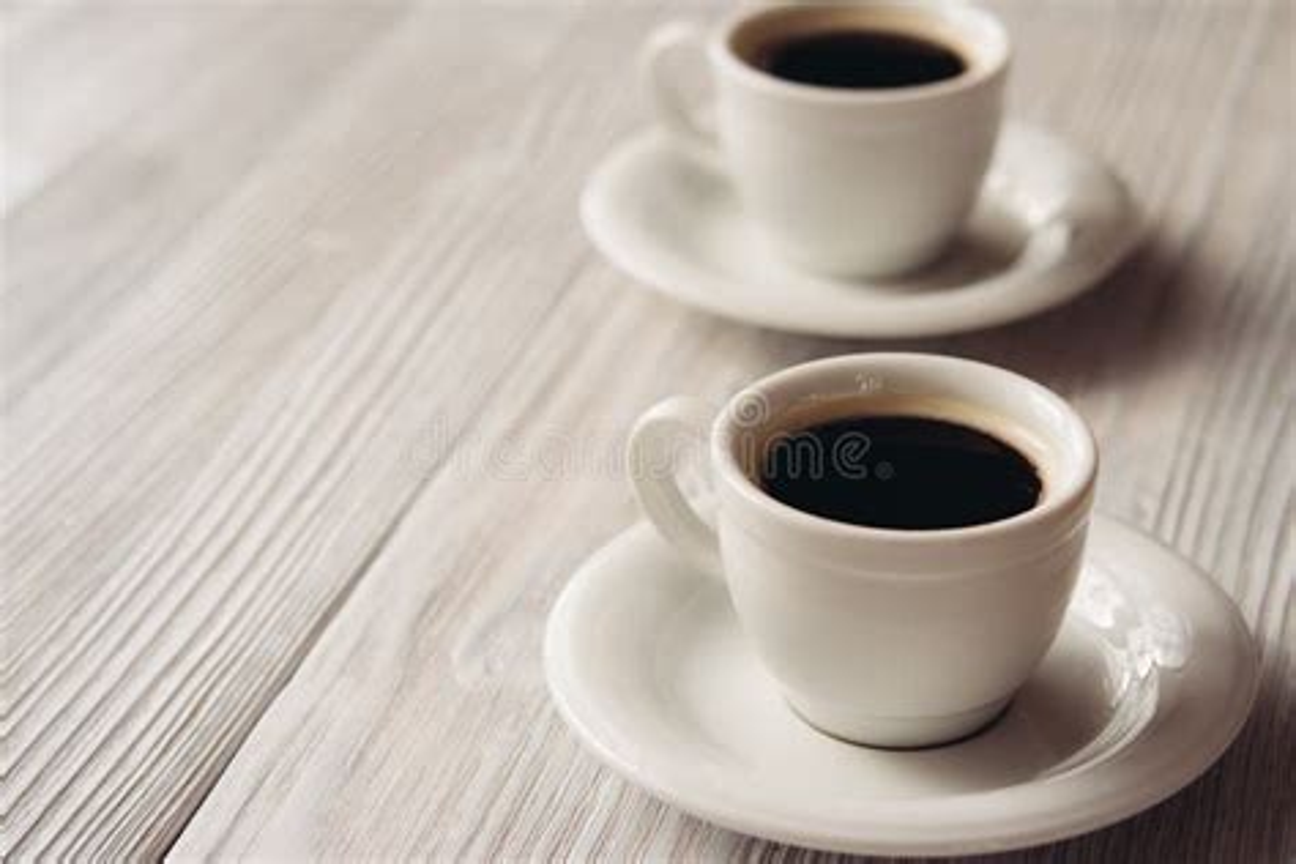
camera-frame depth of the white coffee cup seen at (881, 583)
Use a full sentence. Along the camera's viewing axis, the white coffee cup seen at (881, 583) is 0.505 m out.
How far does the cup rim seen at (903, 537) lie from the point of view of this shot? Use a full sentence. By my estimate, the cup rim seen at (903, 537) is 0.500 m from the camera.
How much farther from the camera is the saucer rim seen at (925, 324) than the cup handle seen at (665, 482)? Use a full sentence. Depth-wise, the saucer rim seen at (925, 324) exceeds the cup handle seen at (665, 482) by 0.106 m.
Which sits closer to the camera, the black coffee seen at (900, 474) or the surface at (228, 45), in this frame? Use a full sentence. Of the black coffee seen at (900, 474) and the surface at (228, 45), nearest the camera position is the black coffee seen at (900, 474).
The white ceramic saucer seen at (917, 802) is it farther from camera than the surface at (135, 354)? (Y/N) N
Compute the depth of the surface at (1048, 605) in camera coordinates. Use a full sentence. The distance from the camera to the surface at (1048, 605) is 0.519 m.
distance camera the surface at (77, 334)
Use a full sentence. Looking through the camera, the surface at (77, 334) is about 0.703 m away.
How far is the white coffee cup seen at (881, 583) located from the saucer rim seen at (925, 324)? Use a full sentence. The estimated distance from the saucer rim seen at (925, 324) to the white coffee cup seen at (881, 583) is 0.165 m.
